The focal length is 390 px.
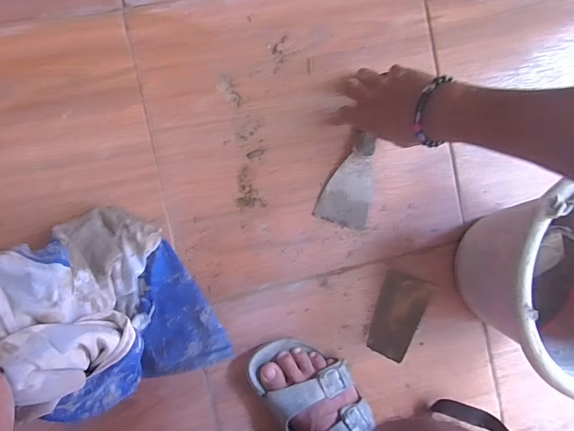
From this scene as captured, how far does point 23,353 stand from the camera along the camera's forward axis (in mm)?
263

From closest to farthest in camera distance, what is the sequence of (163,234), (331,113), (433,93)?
1. (433,93)
2. (163,234)
3. (331,113)

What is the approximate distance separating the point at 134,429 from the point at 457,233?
503mm

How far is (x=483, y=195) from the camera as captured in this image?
59.6 cm

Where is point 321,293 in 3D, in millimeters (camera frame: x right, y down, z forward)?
(43, 104, 532)

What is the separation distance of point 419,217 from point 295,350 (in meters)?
0.247

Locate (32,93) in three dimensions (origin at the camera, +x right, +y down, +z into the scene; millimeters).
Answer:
(-296, -143, 423)

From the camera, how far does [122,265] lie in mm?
433

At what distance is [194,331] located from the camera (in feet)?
1.577

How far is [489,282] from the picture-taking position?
1.596 feet

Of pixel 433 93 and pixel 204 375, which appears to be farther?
pixel 204 375

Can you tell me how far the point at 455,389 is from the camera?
58.3cm

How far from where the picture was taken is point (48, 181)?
0.432m

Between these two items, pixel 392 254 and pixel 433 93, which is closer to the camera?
pixel 433 93

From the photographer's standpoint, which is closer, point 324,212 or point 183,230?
point 183,230

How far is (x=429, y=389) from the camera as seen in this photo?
57.1 cm

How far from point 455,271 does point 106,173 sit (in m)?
0.478

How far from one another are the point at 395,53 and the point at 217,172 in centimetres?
28.5

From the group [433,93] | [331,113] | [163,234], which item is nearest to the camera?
[433,93]

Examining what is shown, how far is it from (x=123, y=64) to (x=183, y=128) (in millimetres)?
103

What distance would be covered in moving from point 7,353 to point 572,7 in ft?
2.570

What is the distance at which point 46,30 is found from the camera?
427 mm

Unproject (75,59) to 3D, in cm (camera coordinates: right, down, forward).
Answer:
(-25.0, -18.4, 43.6)
